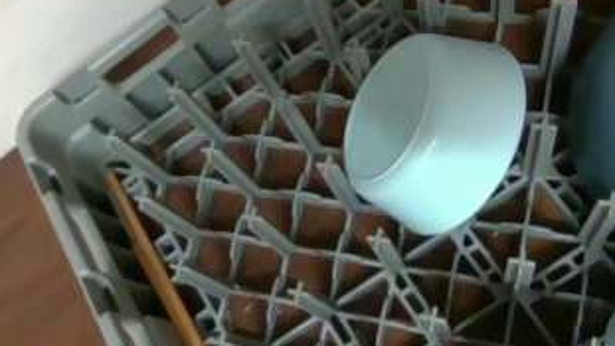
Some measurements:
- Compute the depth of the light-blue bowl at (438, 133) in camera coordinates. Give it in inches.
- ~13.1 inches
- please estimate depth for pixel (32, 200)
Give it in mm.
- ~539 millimetres
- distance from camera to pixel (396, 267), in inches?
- ~16.2 inches
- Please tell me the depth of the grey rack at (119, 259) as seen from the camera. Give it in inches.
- ~17.3 inches
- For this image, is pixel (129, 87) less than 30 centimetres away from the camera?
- no
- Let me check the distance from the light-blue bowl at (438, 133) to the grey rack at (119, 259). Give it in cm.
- ~23.9 centimetres
